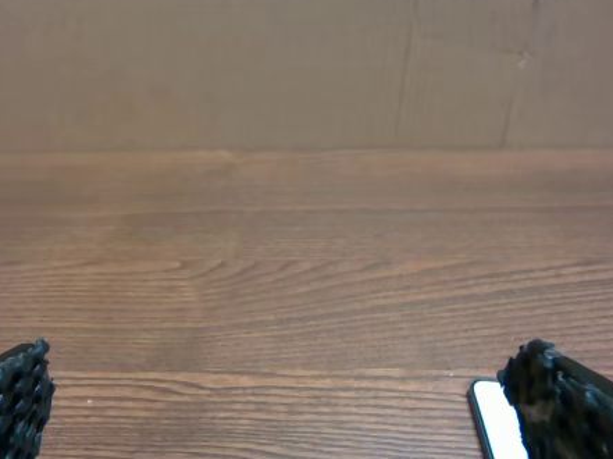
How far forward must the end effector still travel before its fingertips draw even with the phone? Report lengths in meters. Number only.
0.114
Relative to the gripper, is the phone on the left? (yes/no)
no
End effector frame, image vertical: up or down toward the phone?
down
